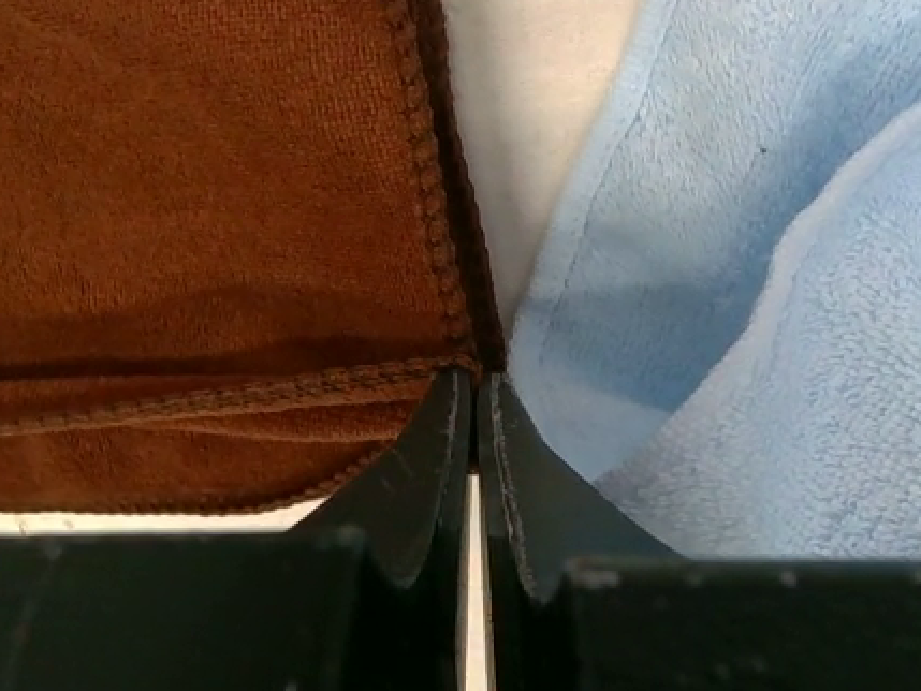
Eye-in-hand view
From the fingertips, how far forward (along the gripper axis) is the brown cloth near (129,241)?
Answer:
roughly 3.9 centimeters
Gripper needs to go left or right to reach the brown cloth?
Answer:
left
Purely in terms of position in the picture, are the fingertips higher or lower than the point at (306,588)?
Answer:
higher
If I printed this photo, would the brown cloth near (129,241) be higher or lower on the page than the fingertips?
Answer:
higher
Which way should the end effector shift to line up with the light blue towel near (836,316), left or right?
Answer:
right
